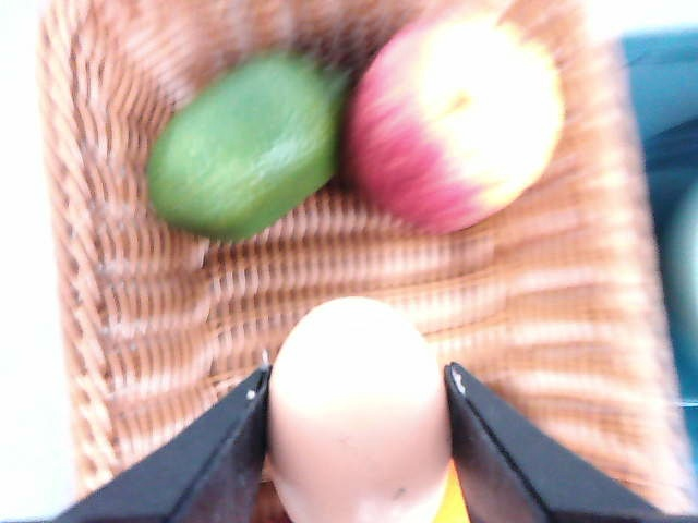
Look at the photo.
If I'm looking through this camera, how far away is the egg at (x=358, y=420)?
Answer:
Around 9.6cm.
Which of the spot at (x=191, y=398) and the spot at (x=553, y=503) is at the front, depth-wise?
Answer:
The spot at (x=553, y=503).
How far back from the lens is the spot at (x=421, y=455)?
Answer:
Around 9.8cm.
Compute the depth of the spot at (x=611, y=336) in camera coordinates.
Answer:
Around 17.9cm.
Would you say the spot at (x=50, y=437) sits under 10cm away from the camera?
Answer:
Nope.
Tell me the distance from the viewpoint to the spot at (x=308, y=48).
Answer:
Around 21.0cm.
Is the spot at (x=627, y=198) less than 10cm away from where the picture was taken?
Answer:
Nope.
